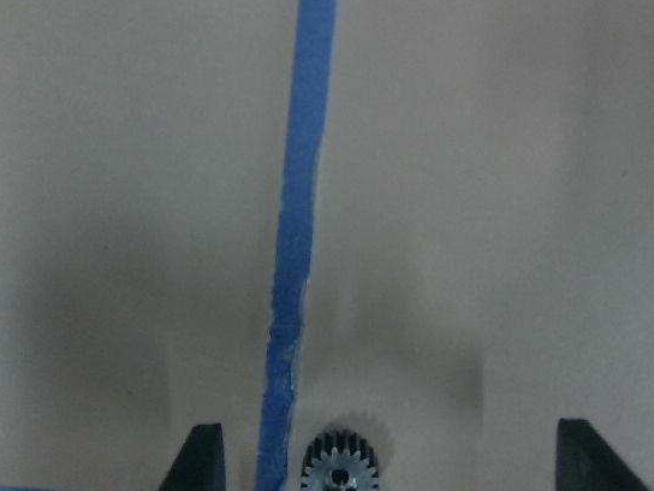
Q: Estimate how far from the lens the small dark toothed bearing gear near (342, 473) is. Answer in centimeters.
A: Maybe 16.0 cm.
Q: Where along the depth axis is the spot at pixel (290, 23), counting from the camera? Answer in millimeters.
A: Its depth is about 149 mm.
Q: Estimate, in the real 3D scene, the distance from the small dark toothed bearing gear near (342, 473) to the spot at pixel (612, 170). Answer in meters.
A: Just about 0.114 m.
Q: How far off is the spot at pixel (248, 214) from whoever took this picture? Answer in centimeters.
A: Somewhere near 15.6 cm.
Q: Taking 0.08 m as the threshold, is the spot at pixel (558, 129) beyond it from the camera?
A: Yep
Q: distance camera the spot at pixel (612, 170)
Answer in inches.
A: Approximately 6.0 in.
